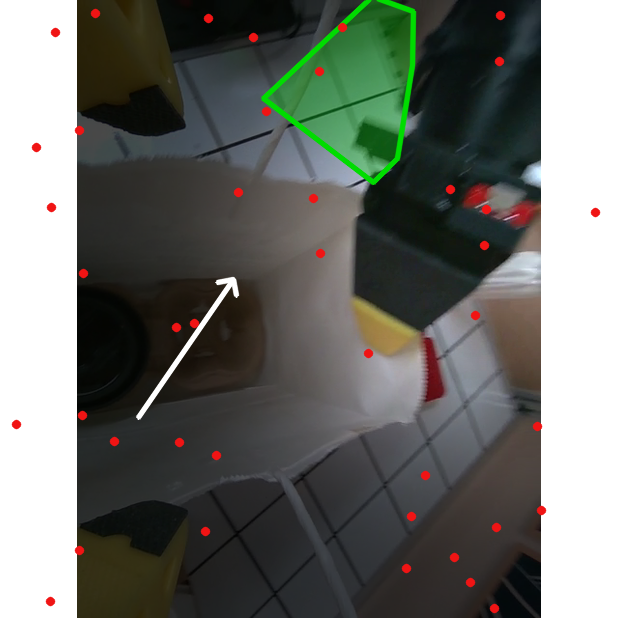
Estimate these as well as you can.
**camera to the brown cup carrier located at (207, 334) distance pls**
372 mm.

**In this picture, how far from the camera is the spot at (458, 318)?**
628 mm.

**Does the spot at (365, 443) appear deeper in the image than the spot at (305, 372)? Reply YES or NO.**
YES.

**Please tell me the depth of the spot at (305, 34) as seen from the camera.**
491 mm.

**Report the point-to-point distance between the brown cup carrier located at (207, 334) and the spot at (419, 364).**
240 mm.

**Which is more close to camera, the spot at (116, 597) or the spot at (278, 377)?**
The spot at (116, 597).

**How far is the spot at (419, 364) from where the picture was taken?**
185 mm.

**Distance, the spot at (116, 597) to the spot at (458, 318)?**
633 mm.

